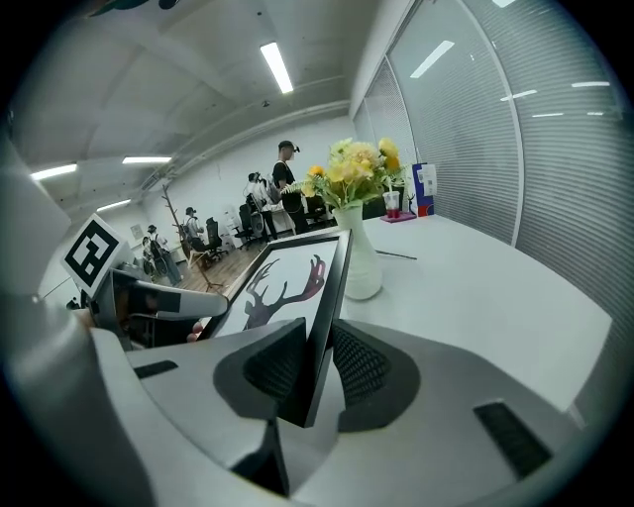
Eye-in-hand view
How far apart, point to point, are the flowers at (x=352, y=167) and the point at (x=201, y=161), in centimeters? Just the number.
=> 557
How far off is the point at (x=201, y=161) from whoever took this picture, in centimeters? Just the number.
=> 351
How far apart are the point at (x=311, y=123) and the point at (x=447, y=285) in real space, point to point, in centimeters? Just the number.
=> 440
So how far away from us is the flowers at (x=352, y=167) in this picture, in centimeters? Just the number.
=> 23
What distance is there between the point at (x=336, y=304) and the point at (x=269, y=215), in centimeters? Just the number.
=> 367
